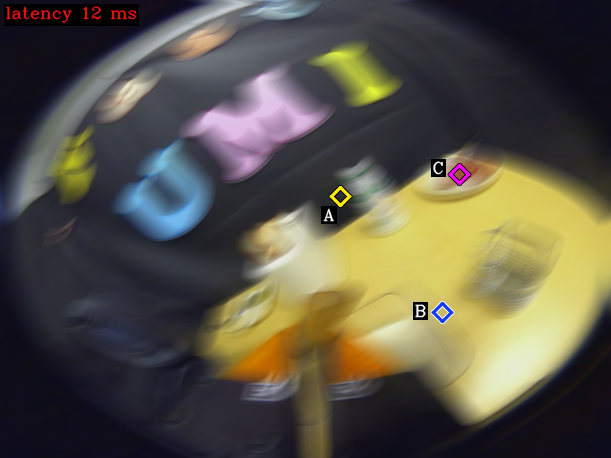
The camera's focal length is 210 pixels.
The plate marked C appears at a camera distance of 42.5 centimetres.
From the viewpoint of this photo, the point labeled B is 24.3 centimetres away.
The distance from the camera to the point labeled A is 69.4 centimetres.
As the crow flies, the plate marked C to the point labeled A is 40.6 centimetres.
